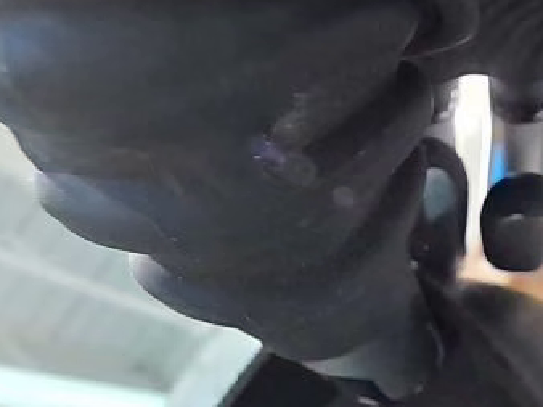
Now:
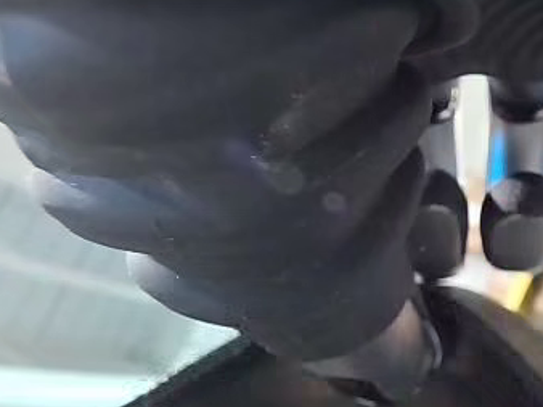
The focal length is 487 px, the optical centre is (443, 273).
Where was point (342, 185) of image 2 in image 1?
on the gripper
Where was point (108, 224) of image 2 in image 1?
on the gripper
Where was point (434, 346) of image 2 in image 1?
on the gripper
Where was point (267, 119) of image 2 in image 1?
on the gripper
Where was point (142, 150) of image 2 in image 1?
on the gripper
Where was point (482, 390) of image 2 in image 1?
on the gripper
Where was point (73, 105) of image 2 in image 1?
on the gripper
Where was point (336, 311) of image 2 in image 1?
on the gripper
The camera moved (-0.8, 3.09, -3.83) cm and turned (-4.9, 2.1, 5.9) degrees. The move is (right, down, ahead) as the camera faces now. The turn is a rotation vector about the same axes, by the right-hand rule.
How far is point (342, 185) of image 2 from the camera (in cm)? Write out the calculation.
Match in image 1: it moves with the camera, so can't triangulate
Estimated depth: about 6.5 cm
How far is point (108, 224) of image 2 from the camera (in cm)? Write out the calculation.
Match in image 1: it moves with the camera, so can't triangulate
Estimated depth: about 6.4 cm
